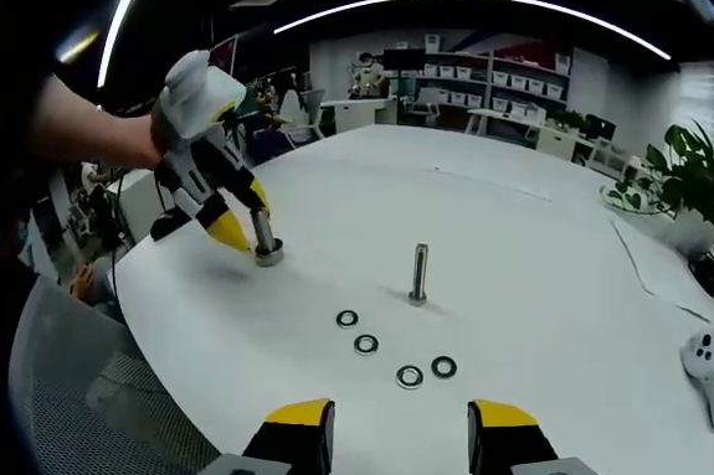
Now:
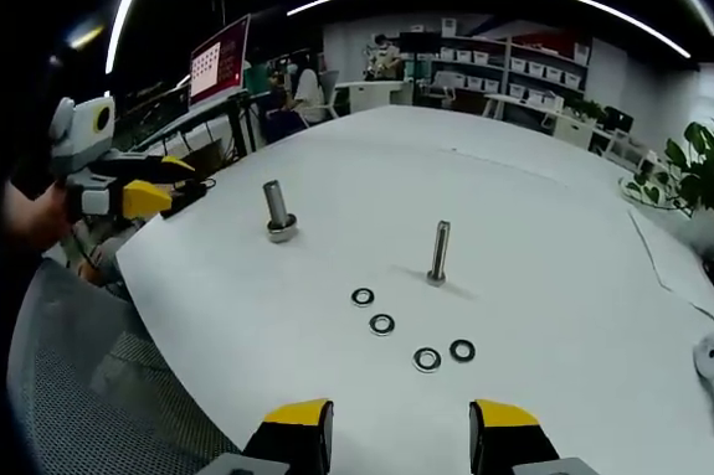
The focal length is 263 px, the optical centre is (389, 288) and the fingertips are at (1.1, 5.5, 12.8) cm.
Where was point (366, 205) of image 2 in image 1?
[350, 228]
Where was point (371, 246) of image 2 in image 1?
[355, 268]
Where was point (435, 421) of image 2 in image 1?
[421, 435]
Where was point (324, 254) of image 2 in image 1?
[311, 277]
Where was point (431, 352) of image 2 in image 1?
[413, 370]
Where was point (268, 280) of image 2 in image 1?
[257, 304]
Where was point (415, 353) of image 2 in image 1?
[398, 371]
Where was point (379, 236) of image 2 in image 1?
[362, 258]
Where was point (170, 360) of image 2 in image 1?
[164, 380]
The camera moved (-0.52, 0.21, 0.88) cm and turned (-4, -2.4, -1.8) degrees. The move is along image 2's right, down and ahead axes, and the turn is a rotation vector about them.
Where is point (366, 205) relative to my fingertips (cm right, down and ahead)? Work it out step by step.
Match in image 1: (350, 228)
Lens distortion: small
With the camera's turn undone = (350, 228) rotated by (4, 2.4, 1.8) degrees = (363, 208)
Parallax in x = 363 − 366 = -3 px, too small to triangulate
Estimated depth ≈ 32.5 cm
Right of the camera ≈ -2.9 cm
Down from the camera ≈ -10.8 cm
From the fingertips = (right, down, depth) − fingertips = (-2.9, -10.8, 32.5) − (1.1, 5.5, 12.8) = (-4.0, -16.3, 19.7) cm
Would closing now pinch that exact spot? no
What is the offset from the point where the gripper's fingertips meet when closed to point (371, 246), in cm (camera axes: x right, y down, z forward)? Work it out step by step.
Match in image 1: (355, 268)
Lens distortion: small
With the camera's turn undone = (355, 268) rotated by (4, 2.4, 1.8) degrees = (367, 249)
Parallax in x = 367 − 371 = -4 px, too small to triangulate
Estimated depth ≈ 26.7 cm
Right of the camera = (x − centre x) × depth ÷ focal length = (371 − 389) × 26.7 ÷ 263 = -1.8 cm
Down from the camera = (y − centre y) × depth ÷ focal length = (246 − 288) × 26.7 ÷ 263 = -4.3 cm
From the fingertips = (right, down, depth) − fingertips = (-1.8, -4.3, 26.7) − (1.1, 5.5, 12.8) = (-2.9, -9.8, 13.9) cm
Would closing now pinch that exact spot? no
